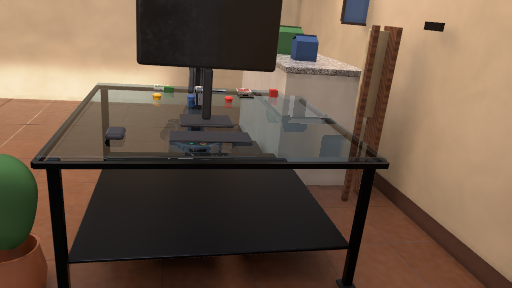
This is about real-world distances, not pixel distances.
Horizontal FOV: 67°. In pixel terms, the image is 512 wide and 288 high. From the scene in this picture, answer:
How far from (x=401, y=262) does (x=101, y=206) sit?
5.499 ft

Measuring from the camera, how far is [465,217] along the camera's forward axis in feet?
7.24

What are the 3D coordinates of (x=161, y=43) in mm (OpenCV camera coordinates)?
(-427, -454, 1741)

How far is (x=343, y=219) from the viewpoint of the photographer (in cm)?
259.5

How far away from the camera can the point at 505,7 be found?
196.4 cm

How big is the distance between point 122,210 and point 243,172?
0.86m

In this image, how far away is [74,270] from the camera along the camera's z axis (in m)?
1.88

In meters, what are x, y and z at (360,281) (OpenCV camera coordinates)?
(0.541, 0.712, 1.998)

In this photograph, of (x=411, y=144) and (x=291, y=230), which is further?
(x=411, y=144)

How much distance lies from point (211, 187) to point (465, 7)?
181.7 centimetres

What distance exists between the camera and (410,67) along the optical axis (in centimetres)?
272.4

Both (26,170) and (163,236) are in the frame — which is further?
(163,236)

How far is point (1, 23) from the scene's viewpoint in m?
4.36

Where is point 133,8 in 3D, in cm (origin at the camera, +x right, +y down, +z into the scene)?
(-145.8, -161.3, 459.4)

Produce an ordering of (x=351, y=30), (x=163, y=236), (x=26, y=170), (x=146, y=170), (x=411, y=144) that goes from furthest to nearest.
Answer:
(x=351, y=30)
(x=411, y=144)
(x=146, y=170)
(x=163, y=236)
(x=26, y=170)

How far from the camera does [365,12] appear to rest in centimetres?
331.8

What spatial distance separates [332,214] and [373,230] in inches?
11.41

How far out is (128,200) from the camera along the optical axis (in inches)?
82.39

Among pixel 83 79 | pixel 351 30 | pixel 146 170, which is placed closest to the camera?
pixel 146 170

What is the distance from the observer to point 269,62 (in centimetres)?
187.5

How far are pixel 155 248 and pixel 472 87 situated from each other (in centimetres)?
189.3

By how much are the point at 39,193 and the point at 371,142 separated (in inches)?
90.45

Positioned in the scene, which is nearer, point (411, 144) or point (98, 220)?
point (98, 220)
